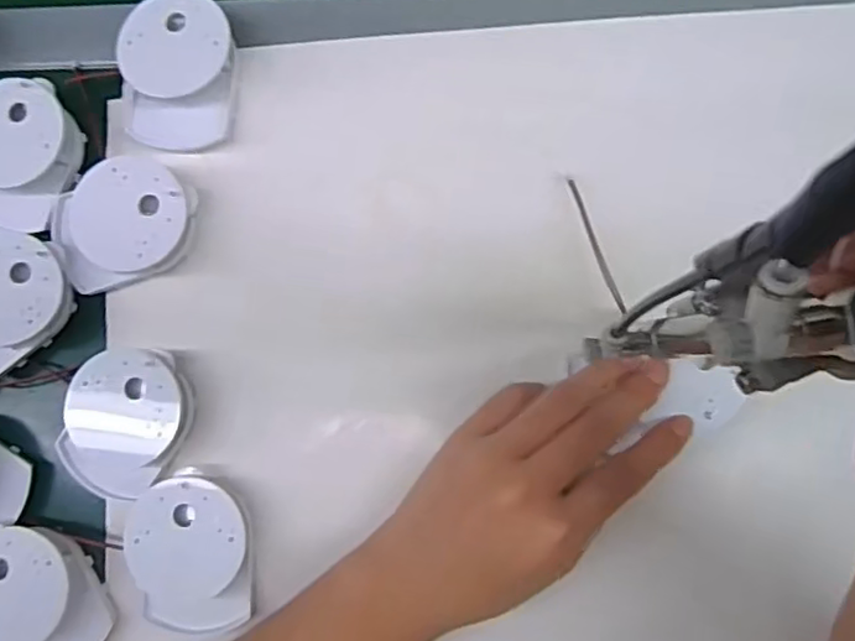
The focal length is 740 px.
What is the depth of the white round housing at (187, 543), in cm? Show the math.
Endpoints: (187, 472), (187, 633)
Real span: about 8.6 cm
Apparent span = 633 - 472 = 161 px
Depth = focal length * real span / apparent span = 740 * 8.6 / 161 = 39.5 cm
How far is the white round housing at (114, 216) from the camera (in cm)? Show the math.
Endpoints: (52, 222), (193, 222)
Real span: about 7.8 cm
Apparent span = 193 - 52 = 141 px
Depth = focal length * real span / apparent span = 740 * 7.8 / 141 = 40.9 cm
